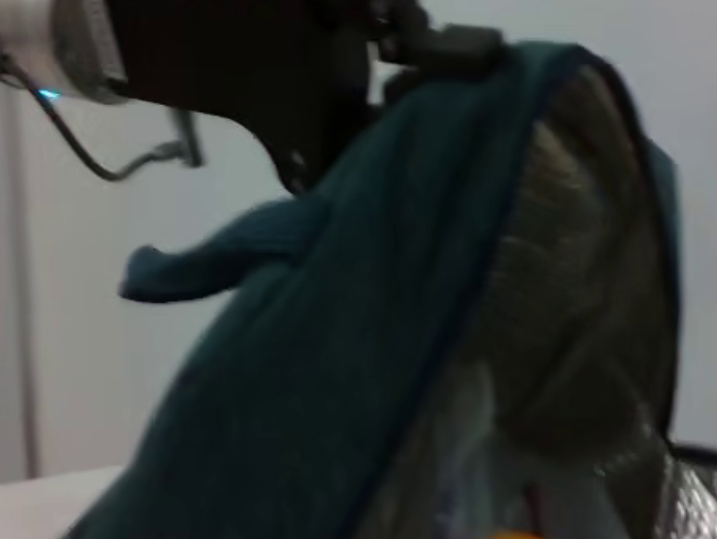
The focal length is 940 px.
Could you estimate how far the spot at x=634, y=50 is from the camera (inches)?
18.2 inches.
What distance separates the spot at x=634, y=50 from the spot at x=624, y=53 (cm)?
0.6 centimetres.
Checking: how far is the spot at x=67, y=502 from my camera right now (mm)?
664 millimetres.
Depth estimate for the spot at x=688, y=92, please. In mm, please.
442 millimetres.
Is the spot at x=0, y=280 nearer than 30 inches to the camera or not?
No.
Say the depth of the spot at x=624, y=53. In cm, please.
46.7 centimetres.
